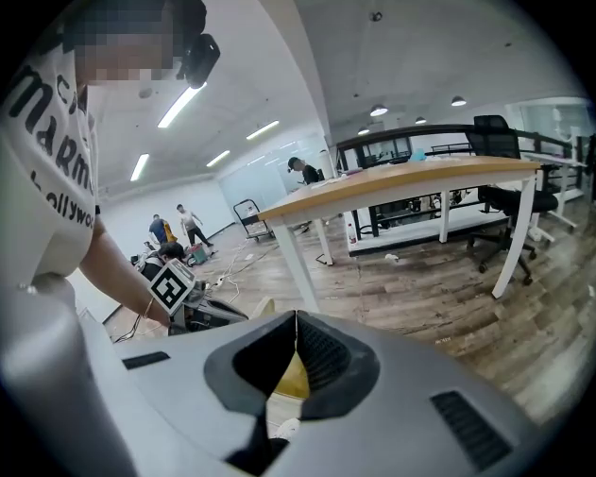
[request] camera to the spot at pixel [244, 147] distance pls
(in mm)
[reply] 4946 mm.
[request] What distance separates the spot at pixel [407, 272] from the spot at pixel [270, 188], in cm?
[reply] 549.3 cm.
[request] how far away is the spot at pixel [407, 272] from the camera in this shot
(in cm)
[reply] 90.8 cm.
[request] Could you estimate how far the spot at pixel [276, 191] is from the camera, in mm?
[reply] 5548 mm.
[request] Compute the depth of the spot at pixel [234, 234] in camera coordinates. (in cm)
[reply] 434.6 cm.
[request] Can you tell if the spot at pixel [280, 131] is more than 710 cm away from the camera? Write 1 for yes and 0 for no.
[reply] 0
